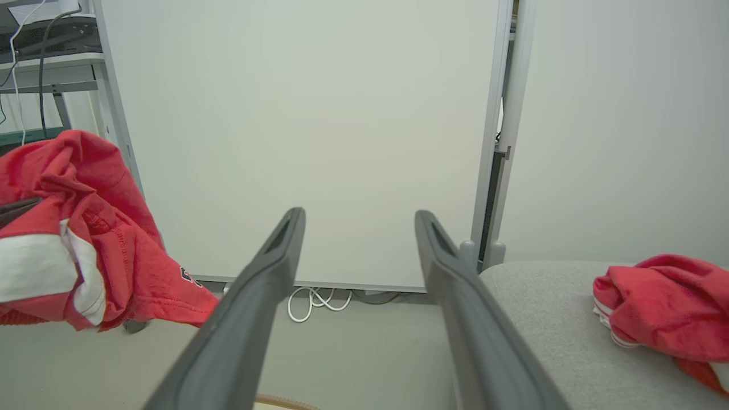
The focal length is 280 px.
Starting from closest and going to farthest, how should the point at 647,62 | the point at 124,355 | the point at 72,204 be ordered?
the point at 72,204
the point at 647,62
the point at 124,355

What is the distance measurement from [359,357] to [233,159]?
2.062 ft

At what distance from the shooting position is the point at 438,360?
2.307 feet

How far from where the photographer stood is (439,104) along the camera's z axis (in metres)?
0.665

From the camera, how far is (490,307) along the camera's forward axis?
6.8cm

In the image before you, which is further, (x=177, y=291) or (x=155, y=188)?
(x=155, y=188)

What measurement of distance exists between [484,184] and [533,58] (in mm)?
303

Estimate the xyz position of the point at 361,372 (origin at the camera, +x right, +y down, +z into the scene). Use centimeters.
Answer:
(0.0, 41.3, 67.6)

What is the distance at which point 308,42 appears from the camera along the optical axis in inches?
25.50

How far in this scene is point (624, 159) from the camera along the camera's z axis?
2.152ft

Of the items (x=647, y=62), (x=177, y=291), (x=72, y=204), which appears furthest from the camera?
(x=647, y=62)

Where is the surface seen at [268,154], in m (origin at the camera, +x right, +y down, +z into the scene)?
(-0.250, -0.133, 0.754)

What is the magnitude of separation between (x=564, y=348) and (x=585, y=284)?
14.4 centimetres

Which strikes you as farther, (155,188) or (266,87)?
(155,188)

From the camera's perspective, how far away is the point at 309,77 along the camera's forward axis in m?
0.675

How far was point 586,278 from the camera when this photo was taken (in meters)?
0.414

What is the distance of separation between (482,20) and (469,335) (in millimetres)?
722

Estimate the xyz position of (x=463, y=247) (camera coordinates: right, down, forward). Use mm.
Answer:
(286, 124, 779)

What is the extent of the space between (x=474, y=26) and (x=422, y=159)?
31.1 centimetres

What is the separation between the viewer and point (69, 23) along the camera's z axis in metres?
0.739

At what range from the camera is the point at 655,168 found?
654 mm

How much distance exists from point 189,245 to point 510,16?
1.068 meters

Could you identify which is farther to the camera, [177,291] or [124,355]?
[124,355]
